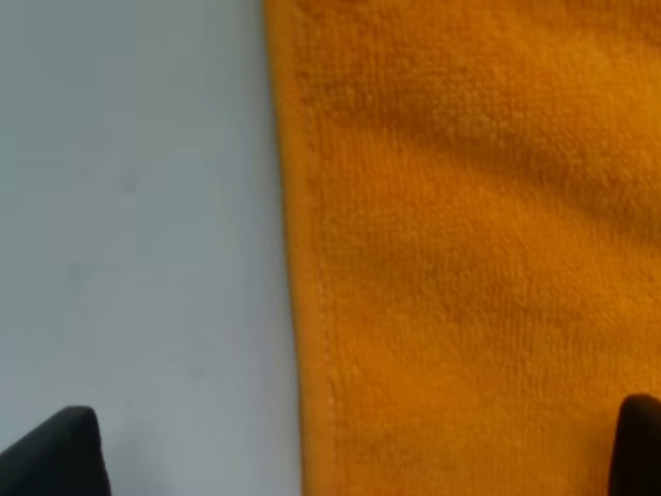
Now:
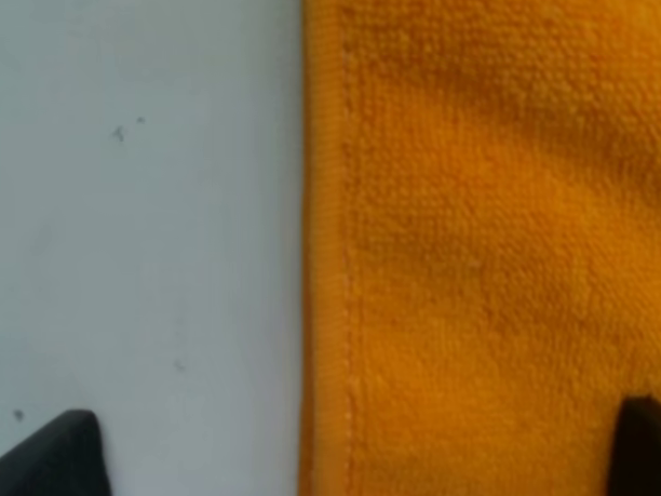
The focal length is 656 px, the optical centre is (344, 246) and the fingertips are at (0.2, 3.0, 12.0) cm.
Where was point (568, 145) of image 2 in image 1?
[495, 164]
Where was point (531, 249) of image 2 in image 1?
[473, 250]
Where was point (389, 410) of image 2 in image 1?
[365, 394]
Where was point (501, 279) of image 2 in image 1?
[452, 278]
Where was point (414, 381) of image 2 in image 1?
[386, 369]
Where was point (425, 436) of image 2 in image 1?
[397, 414]
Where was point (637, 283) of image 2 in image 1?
[569, 273]
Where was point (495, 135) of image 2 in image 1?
[434, 161]
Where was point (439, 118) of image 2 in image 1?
[385, 150]
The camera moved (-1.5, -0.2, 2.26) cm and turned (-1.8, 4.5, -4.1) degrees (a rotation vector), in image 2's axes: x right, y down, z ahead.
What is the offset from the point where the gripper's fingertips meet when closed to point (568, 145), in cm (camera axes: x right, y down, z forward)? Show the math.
Same point in image 1: (495, 164)
Lens distortion: small
Corrected for the turn = (495, 164) rotated by (1.8, -4.5, 4.1) degrees = (448, 153)
Disparity in x = 448 - 568 = -120 px
Pixels from centre = 448 - 344 = 104 px
Depth = (focal length * move right - pixels from centre * move ahead) / disparity = (656 * (-1.5) - 104 * 2.26) / (-120) = (-984 - 235.04) / (-120) = -1219.04 / (-120) = 10.2 cm
Right of the camera = (x - centre x) * depth / focal length = (568 - 344) * 10.2 / 656 = 3.5 cm
Down from the camera = (y - centre y) * depth / focal length = (145 - 246) * 10.2 / 656 = -1.6 cm
Offset = (right, down, depth) - fingertips = (3.5, -1.6, 10.2) - (0.2, 3.0, 12.0) = (3.3, -4.6, -1.8) cm
Between the fingers? no
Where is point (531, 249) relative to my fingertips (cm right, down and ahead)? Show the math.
Same point in image 1: (473, 250)
Lens distortion: small
Corrected for the turn = (473, 250) rotated by (1.8, -4.5, 4.1) degrees = (420, 237)
Disparity in x = 420 - 531 = -111 px
Pixels from centre = 420 - 344 = 76 px
Depth = (focal length * move right - pixels from centre * move ahead) / disparity = (656 * (-1.5) - 76 * 2.26) / (-111) = (-984 - 171.76) / (-111) = -1155.76 / (-111) = 10.4 cm
Right of the camera = (x - centre x) * depth / focal length = (531 - 344) * 10.4 / 656 = 3.0 cm
Down from the camera = (y - centre y) * depth / focal length = (249 - 246) * 10.4 / 656 = 0.0 cm
Offset = (right, down, depth) - fingertips = (3.0, 0.0, 10.4) - (0.2, 3.0, 12.0) = (2.8, -3.0, -1.6) cm
Between the fingers? no
